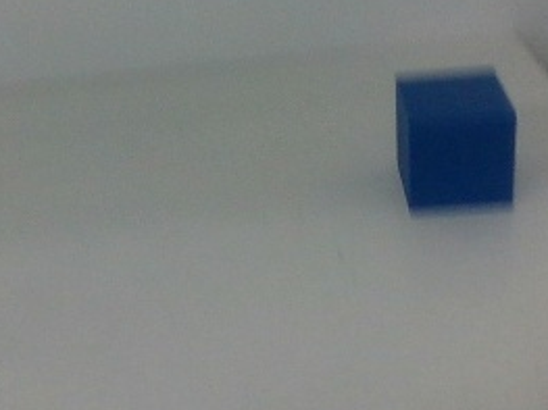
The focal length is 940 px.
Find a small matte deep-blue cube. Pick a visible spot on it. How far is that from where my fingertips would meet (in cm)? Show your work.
Where the fingertips would meet: pixel (265, 377), depth ≈ 11.9 cm
Small matte deep-blue cube: pixel (455, 140), depth ≈ 44.1 cm
Ahead = object depth - fingertip depth = 44.1 - 11.9 = 32.2 cm
Right of the fingertips ≈ 10.9 cm
Down from the fingertips ≈ -2.4 cm
Distance = √(ahead² + right² + down²) = √(32.2² + 10.9² + (-2.4)²) = 34.1 cm
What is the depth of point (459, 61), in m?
0.621
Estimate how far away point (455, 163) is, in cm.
44.7
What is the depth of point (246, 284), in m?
0.431
